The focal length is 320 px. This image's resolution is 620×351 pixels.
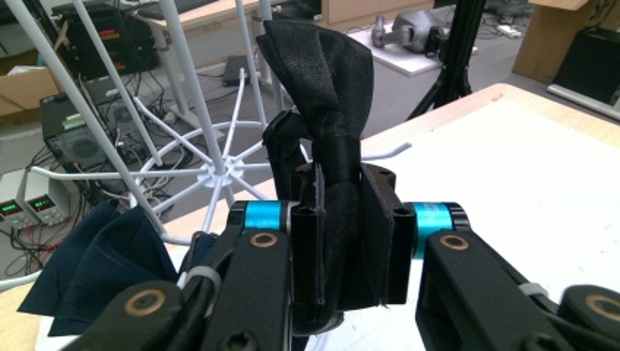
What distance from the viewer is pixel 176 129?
5.730 feet

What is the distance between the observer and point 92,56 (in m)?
2.17

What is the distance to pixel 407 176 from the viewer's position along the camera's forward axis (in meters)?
0.47

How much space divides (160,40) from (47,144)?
2.217ft

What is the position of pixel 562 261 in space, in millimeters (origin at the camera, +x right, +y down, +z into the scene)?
(285, 97, 355)

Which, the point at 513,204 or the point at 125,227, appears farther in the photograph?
the point at 513,204

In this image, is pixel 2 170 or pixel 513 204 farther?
pixel 2 170

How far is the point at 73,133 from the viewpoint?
1.17 m

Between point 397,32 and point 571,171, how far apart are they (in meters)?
2.09

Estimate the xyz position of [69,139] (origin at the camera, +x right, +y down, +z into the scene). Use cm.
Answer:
(-89.3, -13.3, 116.7)

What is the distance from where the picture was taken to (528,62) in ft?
6.56

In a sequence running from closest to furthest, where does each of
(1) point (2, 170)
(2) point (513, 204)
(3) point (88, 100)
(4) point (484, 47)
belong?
(2) point (513, 204) → (3) point (88, 100) → (1) point (2, 170) → (4) point (484, 47)

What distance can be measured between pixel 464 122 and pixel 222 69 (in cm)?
210.9

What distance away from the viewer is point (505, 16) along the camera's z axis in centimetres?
287.9

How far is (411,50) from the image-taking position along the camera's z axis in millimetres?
2332

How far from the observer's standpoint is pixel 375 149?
53.6 centimetres

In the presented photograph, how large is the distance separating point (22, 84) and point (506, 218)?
2.37m
